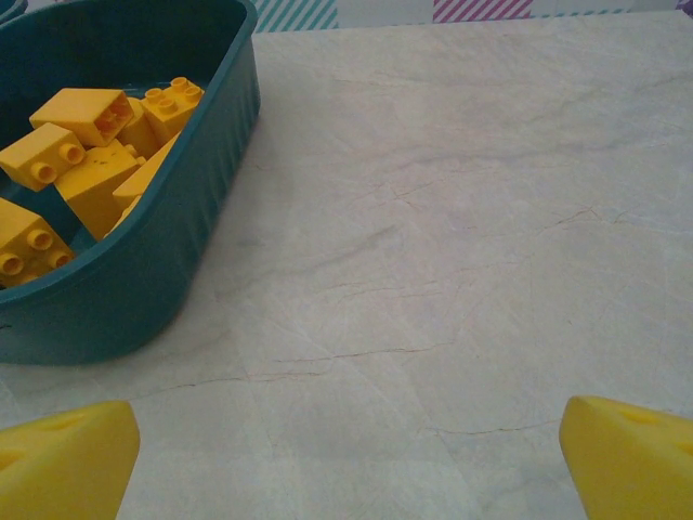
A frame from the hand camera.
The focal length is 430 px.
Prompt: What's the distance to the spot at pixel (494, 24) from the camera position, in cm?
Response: 35.9 cm

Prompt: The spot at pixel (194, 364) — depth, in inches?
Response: 7.0 in

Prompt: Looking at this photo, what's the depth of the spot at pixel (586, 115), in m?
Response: 0.269 m

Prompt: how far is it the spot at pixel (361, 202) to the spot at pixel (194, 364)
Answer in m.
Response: 0.118 m

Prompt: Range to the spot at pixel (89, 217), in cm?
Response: 21.3 cm

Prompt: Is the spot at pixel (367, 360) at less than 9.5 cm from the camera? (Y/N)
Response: N

